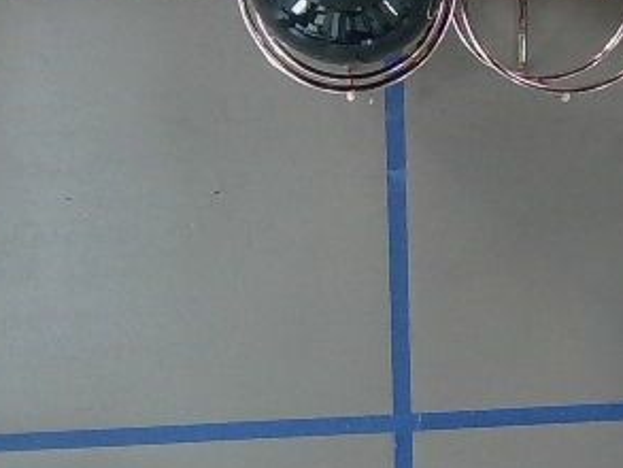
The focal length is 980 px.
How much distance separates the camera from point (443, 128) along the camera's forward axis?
500 millimetres

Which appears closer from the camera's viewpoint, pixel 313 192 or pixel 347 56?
pixel 347 56

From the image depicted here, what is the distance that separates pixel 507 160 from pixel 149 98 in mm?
185

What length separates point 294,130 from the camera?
0.505 meters

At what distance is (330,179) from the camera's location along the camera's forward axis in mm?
510

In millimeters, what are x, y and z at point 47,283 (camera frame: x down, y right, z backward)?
(25, -135, -533)

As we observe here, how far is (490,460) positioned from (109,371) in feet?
0.686

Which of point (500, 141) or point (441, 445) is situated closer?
point (500, 141)

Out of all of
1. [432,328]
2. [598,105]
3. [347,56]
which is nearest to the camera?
[347,56]

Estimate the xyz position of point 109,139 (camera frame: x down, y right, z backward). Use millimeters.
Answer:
(-49, -102, -512)

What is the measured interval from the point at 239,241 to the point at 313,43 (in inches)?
8.10

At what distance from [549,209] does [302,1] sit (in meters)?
0.238

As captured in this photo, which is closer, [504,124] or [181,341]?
[504,124]

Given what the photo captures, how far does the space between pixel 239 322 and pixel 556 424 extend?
0.180m

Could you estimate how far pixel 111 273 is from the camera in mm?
529

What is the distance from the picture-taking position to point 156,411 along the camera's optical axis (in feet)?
1.793

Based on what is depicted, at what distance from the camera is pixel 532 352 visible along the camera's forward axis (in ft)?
1.729

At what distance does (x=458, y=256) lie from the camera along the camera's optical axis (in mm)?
516

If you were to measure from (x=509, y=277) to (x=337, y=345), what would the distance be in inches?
3.87

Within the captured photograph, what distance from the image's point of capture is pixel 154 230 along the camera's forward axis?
0.522m

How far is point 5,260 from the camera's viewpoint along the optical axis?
1.741ft

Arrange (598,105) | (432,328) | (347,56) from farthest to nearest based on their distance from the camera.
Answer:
(432,328) > (598,105) > (347,56)

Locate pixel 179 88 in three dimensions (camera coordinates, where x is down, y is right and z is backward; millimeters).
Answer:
(-74, -66, -503)
